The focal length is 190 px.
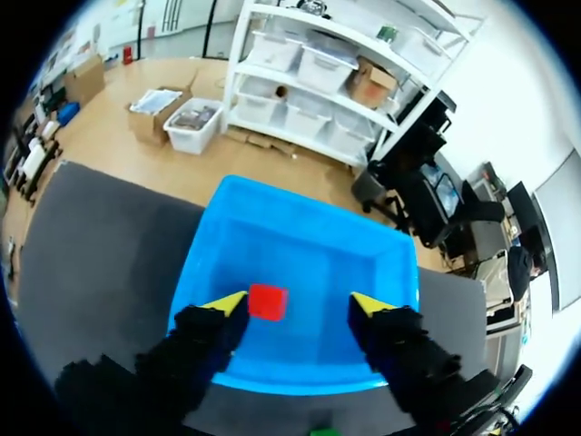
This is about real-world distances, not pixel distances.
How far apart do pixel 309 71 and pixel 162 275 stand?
3.421 ft

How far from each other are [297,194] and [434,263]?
1712 mm

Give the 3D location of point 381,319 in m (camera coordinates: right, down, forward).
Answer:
(0.039, 0.045, 0.075)

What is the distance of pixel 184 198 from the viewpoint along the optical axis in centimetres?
93.5

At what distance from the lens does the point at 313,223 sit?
0.204m

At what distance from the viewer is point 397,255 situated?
0.218 metres

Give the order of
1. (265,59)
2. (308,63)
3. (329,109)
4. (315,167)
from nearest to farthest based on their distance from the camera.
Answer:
(308,63)
(265,59)
(329,109)
(315,167)

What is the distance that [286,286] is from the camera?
0.206 m

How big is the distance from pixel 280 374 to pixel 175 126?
1.335 meters

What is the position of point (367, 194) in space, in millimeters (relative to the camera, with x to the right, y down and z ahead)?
(460, -186, 1226)

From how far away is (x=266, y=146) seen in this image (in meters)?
1.264

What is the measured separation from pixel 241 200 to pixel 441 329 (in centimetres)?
41.2

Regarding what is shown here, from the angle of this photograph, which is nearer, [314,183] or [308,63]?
[308,63]

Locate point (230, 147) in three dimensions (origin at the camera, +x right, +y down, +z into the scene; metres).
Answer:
(-0.473, -0.515, 1.191)

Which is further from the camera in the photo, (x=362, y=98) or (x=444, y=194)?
(x=444, y=194)

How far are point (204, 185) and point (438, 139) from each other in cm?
163.3

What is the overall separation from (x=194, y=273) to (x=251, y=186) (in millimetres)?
91

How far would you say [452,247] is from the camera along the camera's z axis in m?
1.444

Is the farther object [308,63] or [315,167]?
[315,167]

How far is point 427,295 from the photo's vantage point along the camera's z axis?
274 mm

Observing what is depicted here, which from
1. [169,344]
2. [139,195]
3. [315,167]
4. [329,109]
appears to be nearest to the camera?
[169,344]

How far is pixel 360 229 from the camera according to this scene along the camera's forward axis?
0.201 meters

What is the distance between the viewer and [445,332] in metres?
0.250
